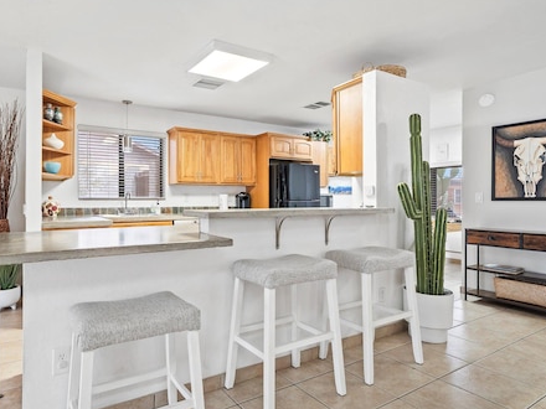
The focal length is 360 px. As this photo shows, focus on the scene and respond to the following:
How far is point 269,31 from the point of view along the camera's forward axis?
2.75 meters

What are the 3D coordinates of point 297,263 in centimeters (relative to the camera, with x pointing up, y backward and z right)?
(-33, -204, 12)

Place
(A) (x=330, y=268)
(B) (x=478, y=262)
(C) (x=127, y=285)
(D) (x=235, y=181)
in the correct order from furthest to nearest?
(D) (x=235, y=181)
(B) (x=478, y=262)
(A) (x=330, y=268)
(C) (x=127, y=285)

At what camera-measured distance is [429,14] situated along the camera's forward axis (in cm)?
263

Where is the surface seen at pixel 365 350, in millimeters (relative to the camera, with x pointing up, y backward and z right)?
(-858, -2198, 529)

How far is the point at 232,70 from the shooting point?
3.18 m

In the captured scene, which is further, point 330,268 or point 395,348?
point 395,348

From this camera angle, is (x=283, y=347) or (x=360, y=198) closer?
(x=283, y=347)

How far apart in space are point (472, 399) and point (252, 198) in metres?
4.14

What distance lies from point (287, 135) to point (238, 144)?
774 mm

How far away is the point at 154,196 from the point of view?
16.4ft

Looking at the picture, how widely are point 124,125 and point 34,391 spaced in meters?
3.90

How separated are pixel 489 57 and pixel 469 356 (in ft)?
8.45

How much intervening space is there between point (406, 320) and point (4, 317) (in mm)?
3496

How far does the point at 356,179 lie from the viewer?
332 cm

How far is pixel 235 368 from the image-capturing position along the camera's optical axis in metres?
2.05

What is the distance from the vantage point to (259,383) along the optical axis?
212cm

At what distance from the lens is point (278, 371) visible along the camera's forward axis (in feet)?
7.52

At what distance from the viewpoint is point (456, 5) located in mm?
2535

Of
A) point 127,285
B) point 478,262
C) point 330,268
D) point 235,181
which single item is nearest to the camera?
point 127,285

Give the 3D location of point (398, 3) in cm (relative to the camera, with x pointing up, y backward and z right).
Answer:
(130, -247, 80)

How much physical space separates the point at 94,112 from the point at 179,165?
1.30m
